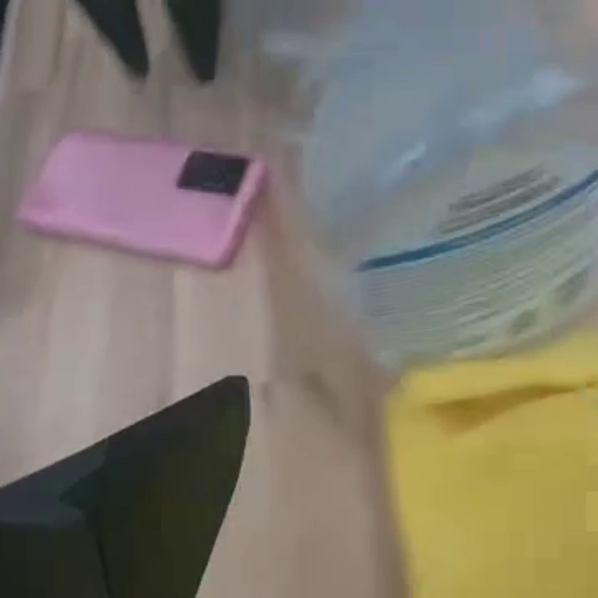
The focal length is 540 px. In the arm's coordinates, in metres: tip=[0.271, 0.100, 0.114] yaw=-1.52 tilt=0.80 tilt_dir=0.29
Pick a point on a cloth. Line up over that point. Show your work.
Cloth: at (524, 520)
Going straight down, the gripper lands at: (471, 456)
Offset right in the image ≈ 0.017 m
Offset up in the image ≈ -0.023 m
Image right, in the arm's axes = (cos(yaw), sin(yaw)) = (cos(-1.52), sin(-1.52)) = (0.051, -0.999)
Image up, in the arm's axes = (-sin(yaw), cos(yaw)) = (0.999, 0.051)
Move = offset right × image right + offset up × image up = 0.017 × (0.051, -0.999) + (-0.023) × (0.999, 0.051) = (-0.022, -0.018) m
Target = tip + move = (0.271, 0.100) + (-0.022, -0.018) = (0.249, 0.082) m
Distance to move = √((-0.022)² + (-0.018)²) = 0.028 m
Lined up before the move (within 0.02 m)? 0.028 ≥ 0.02, so no
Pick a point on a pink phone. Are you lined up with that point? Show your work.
Pink phone: at (147, 196)
Going straight down, the gripper lands at: (471, 456)
Offset right in the image ≈ -0.178 m
Offset up in the image ≈ 0.153 m
Image right, in the arm's axes = (cos(yaw), sin(yaw)) = (cos(-1.52), sin(-1.52)) = (0.051, -0.999)
Image up, in the arm's axes = (-sin(yaw), cos(yaw)) = (0.999, 0.051)
Move = offset right × image right + offset up × image up = -0.178 × (0.051, -0.999) + 0.153 × (0.999, 0.051) = (0.144, 0.186) m
Target = tip + move = (0.271, 0.100) + (0.144, 0.186) = (0.415, 0.286) m
Distance to move = √(0.144² + 0.186²) = 0.235 m
Lined up (within 0.02 m)? 0.235 ≥ 0.02, so no
